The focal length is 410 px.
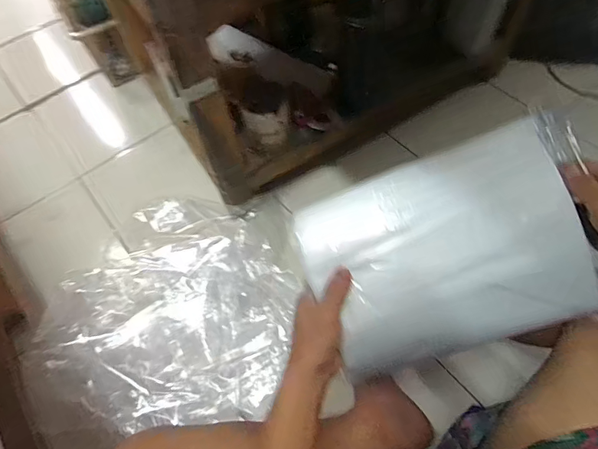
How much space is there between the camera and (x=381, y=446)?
0.567 metres

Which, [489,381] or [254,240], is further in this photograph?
[254,240]

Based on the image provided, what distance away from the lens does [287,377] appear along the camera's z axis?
42.0 cm

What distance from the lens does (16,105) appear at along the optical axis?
3.284 ft

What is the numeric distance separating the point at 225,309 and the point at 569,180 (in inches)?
20.79

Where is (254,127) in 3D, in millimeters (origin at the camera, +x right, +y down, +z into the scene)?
(-76, -163, 686)

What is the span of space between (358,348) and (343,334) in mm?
23

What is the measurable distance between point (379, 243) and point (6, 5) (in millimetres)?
1623

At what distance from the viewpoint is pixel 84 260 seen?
0.789 metres

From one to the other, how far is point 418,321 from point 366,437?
24.0cm

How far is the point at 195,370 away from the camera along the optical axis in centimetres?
65.9

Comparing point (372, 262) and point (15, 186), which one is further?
point (15, 186)

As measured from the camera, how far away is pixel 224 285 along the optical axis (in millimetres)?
714

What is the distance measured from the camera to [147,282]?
71.4 centimetres

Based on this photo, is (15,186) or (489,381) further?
(15,186)

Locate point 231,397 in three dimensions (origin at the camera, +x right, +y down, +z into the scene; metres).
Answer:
(-0.106, 0.270, 0.634)

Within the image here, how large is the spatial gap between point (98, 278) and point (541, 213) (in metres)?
0.678

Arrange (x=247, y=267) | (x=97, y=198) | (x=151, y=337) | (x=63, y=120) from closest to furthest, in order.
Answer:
(x=151, y=337)
(x=247, y=267)
(x=97, y=198)
(x=63, y=120)

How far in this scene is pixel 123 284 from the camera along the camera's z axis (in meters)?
0.710

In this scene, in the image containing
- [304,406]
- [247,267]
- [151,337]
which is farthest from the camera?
[247,267]

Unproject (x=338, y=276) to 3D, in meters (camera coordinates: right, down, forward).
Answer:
(0.043, 0.056, 0.438)

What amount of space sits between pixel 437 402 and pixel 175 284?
1.536ft

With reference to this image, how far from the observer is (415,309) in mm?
438
